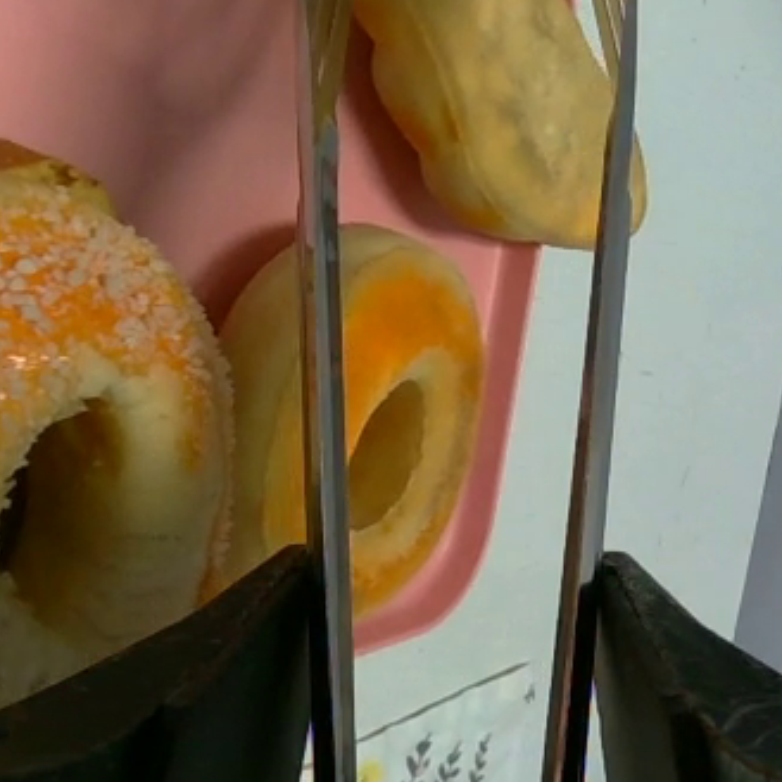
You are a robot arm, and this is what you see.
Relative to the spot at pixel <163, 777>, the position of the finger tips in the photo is higher.
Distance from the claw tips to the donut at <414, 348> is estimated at 8.2cm.
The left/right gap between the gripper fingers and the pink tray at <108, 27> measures 6.8cm left.
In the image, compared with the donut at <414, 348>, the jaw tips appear lower.
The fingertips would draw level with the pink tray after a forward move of 9.6cm.
